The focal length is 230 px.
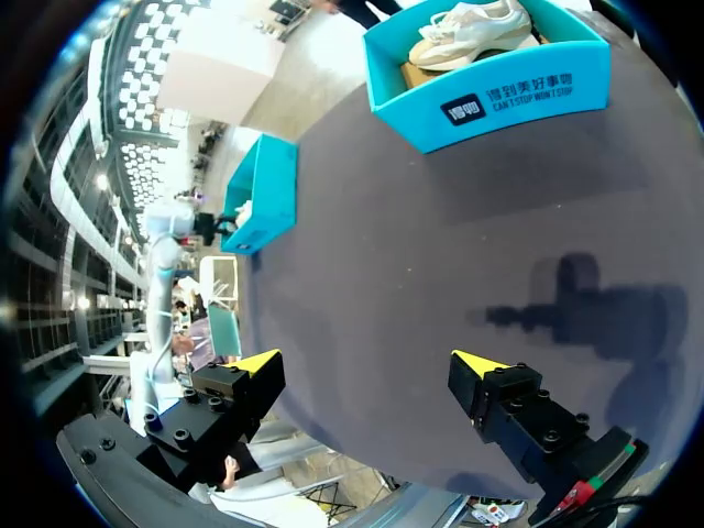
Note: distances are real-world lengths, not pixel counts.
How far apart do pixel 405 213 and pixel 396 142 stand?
0.515 feet

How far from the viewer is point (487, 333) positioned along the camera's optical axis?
0.288 m

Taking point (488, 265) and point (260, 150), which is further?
point (260, 150)

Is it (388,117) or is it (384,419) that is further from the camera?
(384,419)

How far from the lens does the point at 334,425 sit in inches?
19.42

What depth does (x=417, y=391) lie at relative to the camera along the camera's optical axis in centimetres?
35.5

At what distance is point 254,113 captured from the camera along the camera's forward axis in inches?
156.82

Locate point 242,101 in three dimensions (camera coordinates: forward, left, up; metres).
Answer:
(4.201, 3.273, 4.427)

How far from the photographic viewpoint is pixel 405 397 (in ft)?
1.214

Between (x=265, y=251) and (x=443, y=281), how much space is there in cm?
64.2

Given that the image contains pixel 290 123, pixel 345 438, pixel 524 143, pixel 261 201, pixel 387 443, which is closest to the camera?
pixel 524 143

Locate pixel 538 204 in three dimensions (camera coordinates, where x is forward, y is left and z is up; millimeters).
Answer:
(244, -234, 91)

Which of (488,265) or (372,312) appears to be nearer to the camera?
(488,265)

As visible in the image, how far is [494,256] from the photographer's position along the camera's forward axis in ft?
0.948

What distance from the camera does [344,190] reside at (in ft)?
1.635

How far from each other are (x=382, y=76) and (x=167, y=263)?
2.731ft

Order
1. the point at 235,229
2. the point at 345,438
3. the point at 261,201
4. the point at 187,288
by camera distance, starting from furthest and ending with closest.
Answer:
the point at 187,288
the point at 235,229
the point at 261,201
the point at 345,438

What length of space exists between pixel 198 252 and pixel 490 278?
7777mm

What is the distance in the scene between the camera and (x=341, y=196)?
1.660 feet

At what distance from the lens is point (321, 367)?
52.7 cm

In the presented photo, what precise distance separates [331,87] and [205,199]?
592.5 centimetres

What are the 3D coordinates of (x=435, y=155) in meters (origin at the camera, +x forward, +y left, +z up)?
(0.353, -0.117, 0.198)

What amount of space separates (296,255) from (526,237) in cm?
54.7
